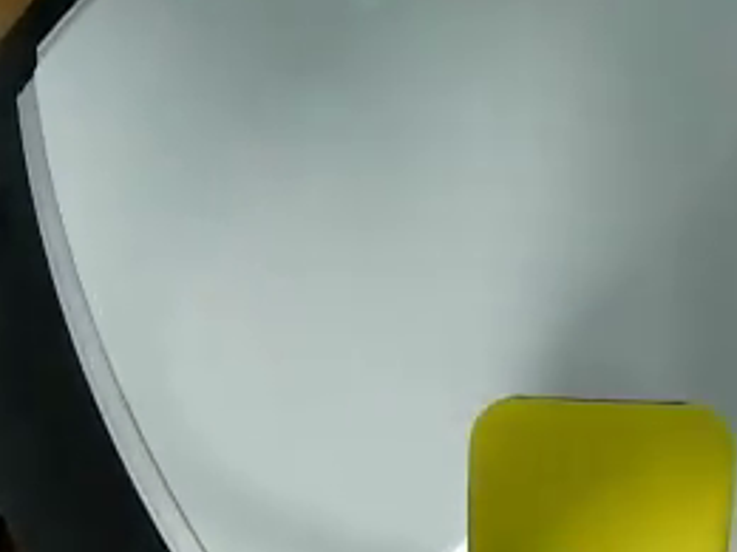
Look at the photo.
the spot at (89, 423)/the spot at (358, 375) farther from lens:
The spot at (89, 423).
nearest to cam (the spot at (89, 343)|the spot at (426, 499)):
The spot at (426, 499).
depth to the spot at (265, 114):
23.1 cm.
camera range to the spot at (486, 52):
19.9 cm.
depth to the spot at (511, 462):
9.1 cm.
